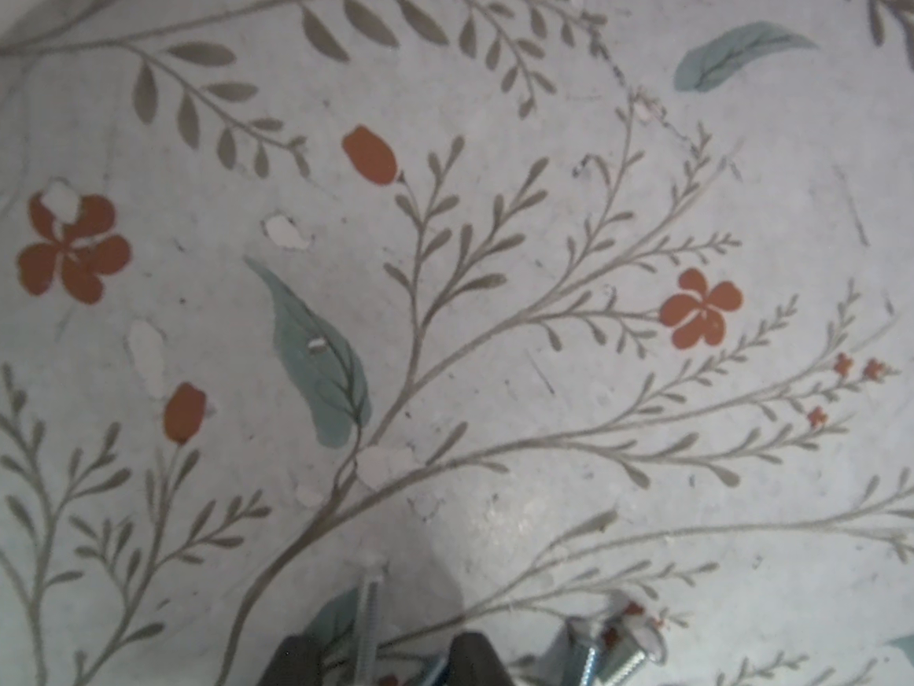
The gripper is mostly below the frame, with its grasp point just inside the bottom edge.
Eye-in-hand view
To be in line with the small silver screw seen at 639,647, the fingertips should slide 46 millimetres to the right.
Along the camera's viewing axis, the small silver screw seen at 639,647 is 101 millimetres out.
